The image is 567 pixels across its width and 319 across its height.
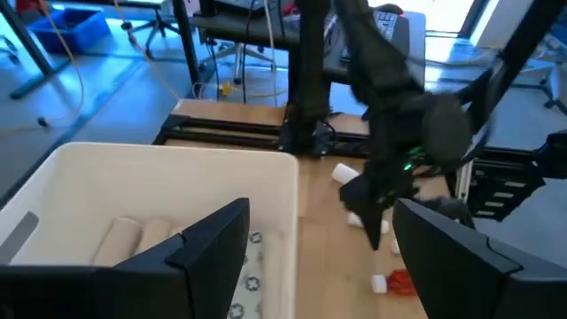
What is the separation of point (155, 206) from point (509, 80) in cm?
69.6

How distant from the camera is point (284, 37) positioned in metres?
0.888

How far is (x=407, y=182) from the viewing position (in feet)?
1.244

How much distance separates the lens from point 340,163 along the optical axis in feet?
2.214

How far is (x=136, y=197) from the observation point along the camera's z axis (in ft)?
1.658

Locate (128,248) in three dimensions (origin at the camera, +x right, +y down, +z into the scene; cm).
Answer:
(-28.7, 15.7, 52.0)

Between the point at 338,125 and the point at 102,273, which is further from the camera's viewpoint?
the point at 338,125

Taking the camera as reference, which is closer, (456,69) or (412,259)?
(412,259)

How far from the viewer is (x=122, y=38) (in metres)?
3.169

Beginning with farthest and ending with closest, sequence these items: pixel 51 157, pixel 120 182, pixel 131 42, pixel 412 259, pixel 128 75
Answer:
pixel 131 42
pixel 128 75
pixel 120 182
pixel 51 157
pixel 412 259

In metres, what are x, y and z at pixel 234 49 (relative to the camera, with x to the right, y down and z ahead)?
(-0.501, -1.091, 2.755)

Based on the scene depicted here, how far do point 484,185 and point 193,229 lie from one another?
2.792 ft

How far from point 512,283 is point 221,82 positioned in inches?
108.07

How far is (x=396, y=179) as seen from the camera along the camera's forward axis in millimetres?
373

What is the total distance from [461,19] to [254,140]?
133.87 inches

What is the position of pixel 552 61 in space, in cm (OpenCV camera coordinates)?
(231.3, -87.6, 247.1)

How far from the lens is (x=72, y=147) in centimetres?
42.7

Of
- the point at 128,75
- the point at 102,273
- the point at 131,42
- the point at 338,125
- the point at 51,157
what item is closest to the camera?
the point at 102,273

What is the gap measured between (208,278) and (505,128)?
2712 mm

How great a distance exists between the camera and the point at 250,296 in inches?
18.07

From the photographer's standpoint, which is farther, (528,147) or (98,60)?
(98,60)

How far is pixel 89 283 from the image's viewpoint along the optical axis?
1.45 inches

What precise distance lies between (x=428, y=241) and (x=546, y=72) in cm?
343.5
